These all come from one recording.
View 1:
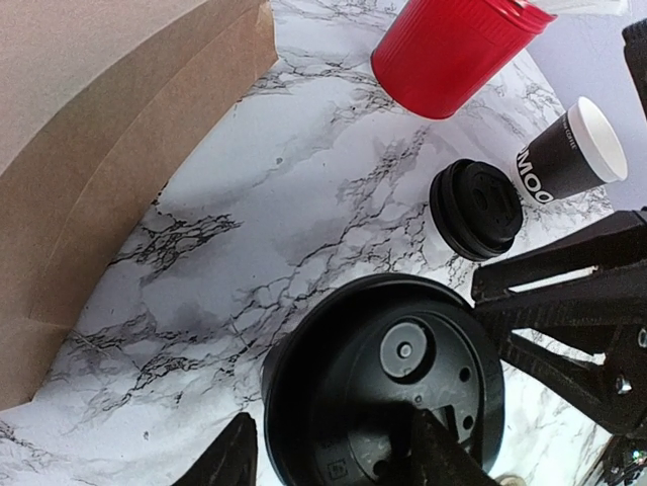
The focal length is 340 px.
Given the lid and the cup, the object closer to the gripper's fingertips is the lid.
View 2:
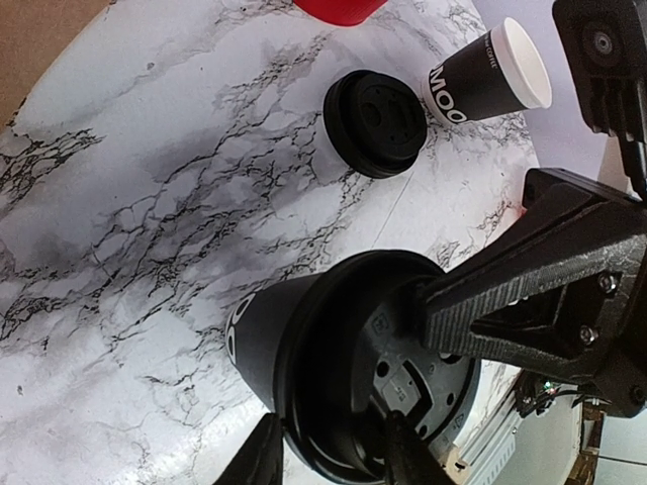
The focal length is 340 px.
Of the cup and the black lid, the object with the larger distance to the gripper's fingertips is the cup.
